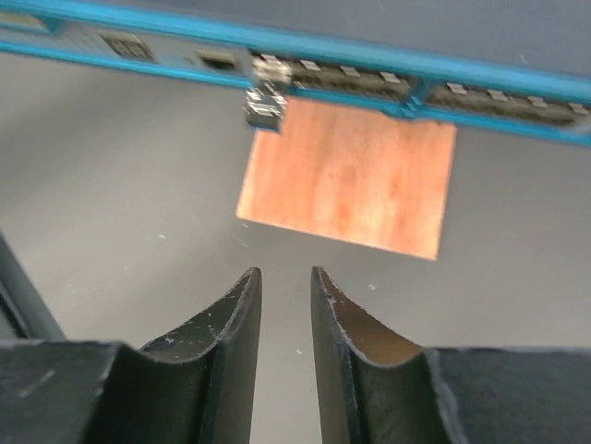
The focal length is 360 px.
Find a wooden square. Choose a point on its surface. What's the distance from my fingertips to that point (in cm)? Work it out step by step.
Where the fingertips would meet: at (286, 274), depth ≈ 14.9 cm
Wooden square: at (349, 175), depth ≈ 40.3 cm
Ahead = object depth − fingertip depth = 40.3 − 14.9 = 25.4 cm
Right of the fingertips ≈ 6.4 cm
Down from the fingertips ≈ -7.5 cm
Straight-line distance = √(ahead² + right² + down²) = √(25.4² + 6.4² + (-7.5)²) = 27.2 cm
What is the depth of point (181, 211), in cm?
40.4
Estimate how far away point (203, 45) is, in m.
0.127
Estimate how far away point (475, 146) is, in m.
0.419
